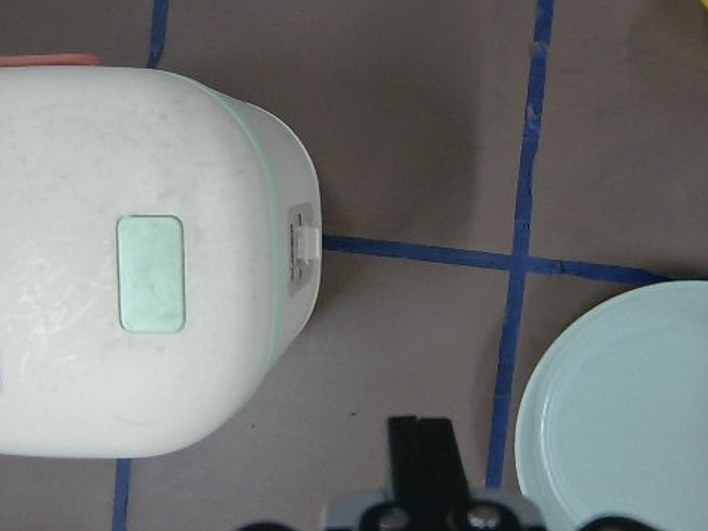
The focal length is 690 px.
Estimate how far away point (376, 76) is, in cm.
43.5
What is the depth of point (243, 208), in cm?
26.8
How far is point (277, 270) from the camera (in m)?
0.291
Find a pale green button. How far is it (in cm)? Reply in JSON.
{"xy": [149, 239], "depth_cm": 26.1}
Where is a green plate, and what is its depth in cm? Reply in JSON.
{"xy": [680, 412], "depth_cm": 41.8}
